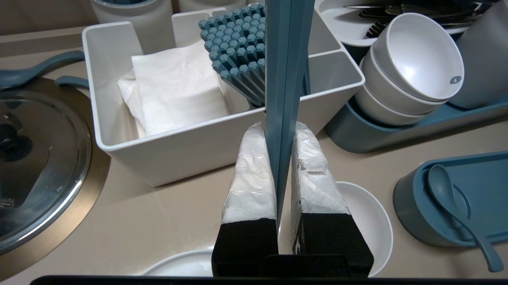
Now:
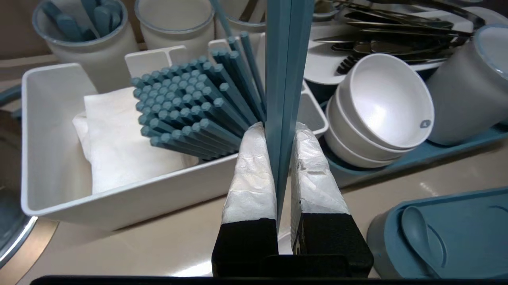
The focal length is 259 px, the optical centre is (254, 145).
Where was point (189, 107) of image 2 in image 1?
[254, 45]
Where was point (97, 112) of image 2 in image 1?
[144, 71]
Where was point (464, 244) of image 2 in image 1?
[487, 204]
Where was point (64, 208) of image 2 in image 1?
[133, 145]
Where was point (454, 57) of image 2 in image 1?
[482, 18]
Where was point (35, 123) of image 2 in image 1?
[95, 75]
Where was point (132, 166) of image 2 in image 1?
[181, 119]
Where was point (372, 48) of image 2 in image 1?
[403, 10]
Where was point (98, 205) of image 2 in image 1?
[159, 147]
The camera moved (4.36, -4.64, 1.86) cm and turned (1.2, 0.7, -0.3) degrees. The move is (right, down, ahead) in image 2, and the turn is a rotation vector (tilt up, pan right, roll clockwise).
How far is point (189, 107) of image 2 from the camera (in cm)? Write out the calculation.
Match in image 1: (254, 45)
Lens distortion: small
Without the rotation = (254, 45) rotated by (-1.2, -0.7, 0.3) degrees = (251, 51)
Parallax in x = 251 - 189 = 62 px
Pixels from centre = 251 - 254 = -3 px
Depth = (focal length · move right - pixels from centre · move ahead) / parallax = (259 · 4.36 - (-3) · 1.86) / 62 = (1129.24 - (-5.58)) / 62 = 1134.82 / 62 = 18.3 cm
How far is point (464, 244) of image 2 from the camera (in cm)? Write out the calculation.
Match in image 1: (487, 204)
Lens distortion: small
Without the rotation = (487, 204) rotated by (-1.2, -0.7, 0.3) degrees = (482, 210)
Parallax in y = 210 - 244 = -34 px
Pixels from centre = 210 - 145 = 65 px
Depth = (focal length · move down - pixels from centre · move ahead) / parallax = (259 · (-4.64) - 65 · 1.86) / (-34) = (-1201.76 - 120.9) / (-34) = -1322.66 / (-34) = 38.9 cm
